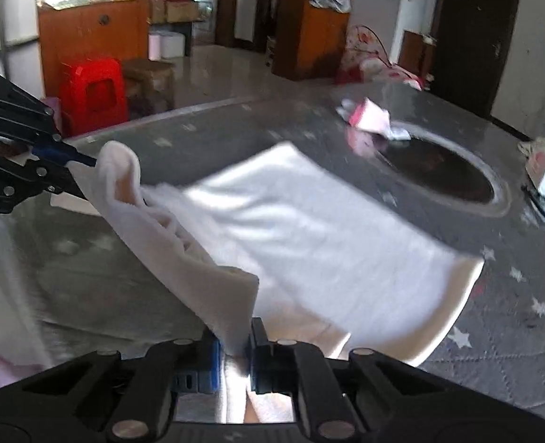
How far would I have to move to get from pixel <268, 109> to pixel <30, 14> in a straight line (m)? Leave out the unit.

1.69

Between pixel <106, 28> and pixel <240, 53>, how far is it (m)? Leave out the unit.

2.81

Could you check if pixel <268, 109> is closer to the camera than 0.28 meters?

no

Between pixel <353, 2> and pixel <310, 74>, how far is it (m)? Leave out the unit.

1.06

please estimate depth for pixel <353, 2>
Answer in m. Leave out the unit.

3.34

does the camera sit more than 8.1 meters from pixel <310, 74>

no

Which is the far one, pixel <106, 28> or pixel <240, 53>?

pixel <240, 53>

